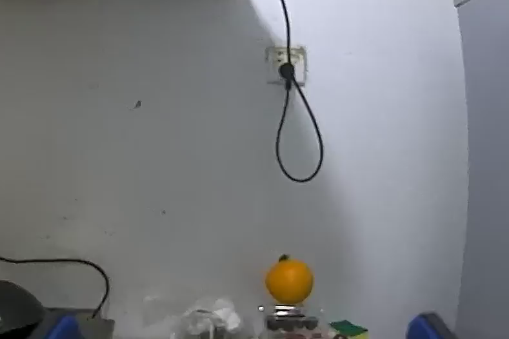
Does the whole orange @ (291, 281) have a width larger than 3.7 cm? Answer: Yes.
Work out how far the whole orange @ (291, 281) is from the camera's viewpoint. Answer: 29.4 in.
